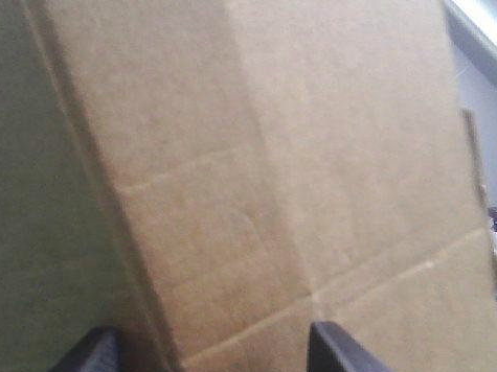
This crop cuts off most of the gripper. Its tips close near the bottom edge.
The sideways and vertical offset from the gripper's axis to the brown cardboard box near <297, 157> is 2 centimeters right and 4 centimeters up.
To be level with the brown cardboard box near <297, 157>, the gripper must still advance 4 centimeters.
